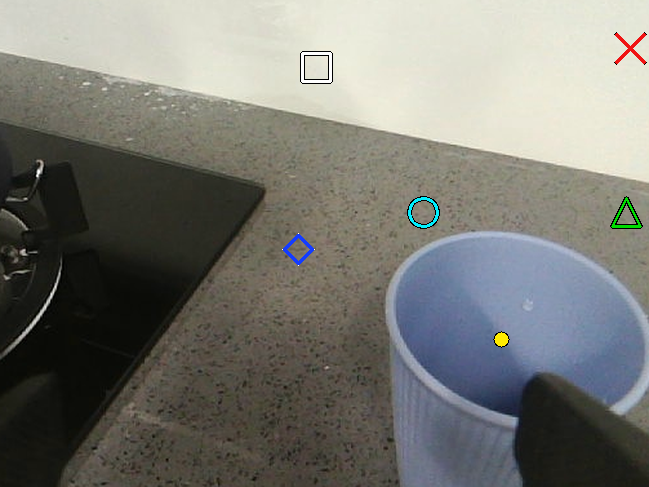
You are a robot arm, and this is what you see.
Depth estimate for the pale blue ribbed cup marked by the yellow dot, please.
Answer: Close to 9.6 inches.
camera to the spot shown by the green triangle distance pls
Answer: That's 16.0 inches.
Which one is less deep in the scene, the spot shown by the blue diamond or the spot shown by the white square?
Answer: Pretty sure it's the spot shown by the blue diamond.
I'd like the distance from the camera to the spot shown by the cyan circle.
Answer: The camera is 16.1 inches from the spot shown by the cyan circle.
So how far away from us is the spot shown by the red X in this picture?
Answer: Approximately 15.5 inches.
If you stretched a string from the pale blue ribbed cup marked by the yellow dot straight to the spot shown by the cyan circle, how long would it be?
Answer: Straight line: 6.8 inches.
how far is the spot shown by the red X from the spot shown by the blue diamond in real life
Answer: I get 9.2 inches.
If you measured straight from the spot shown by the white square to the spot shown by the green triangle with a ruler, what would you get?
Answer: Close to 9.2 inches.
